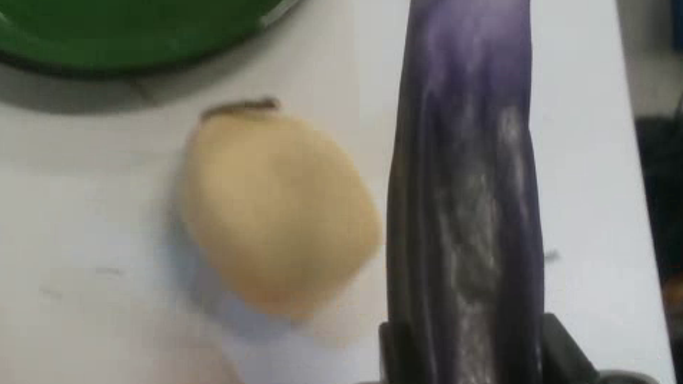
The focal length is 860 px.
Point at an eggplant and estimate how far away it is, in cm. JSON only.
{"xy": [464, 237], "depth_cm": 17.1}
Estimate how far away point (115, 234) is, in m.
0.38
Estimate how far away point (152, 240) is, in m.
0.38
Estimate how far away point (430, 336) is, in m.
0.17
